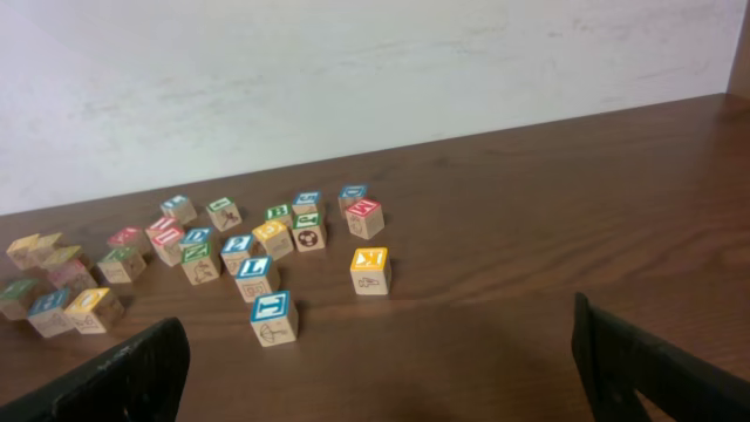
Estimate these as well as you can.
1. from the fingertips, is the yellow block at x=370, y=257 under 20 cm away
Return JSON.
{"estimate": false}
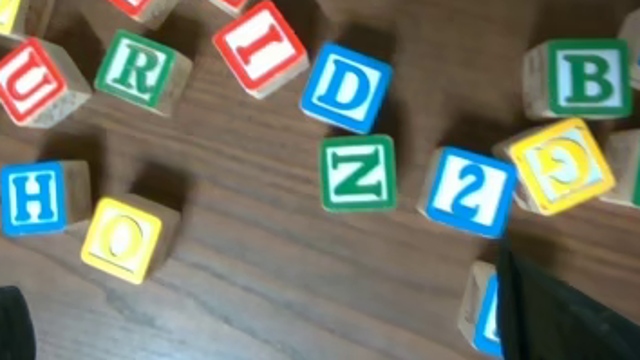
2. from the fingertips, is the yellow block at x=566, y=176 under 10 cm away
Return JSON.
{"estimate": false}
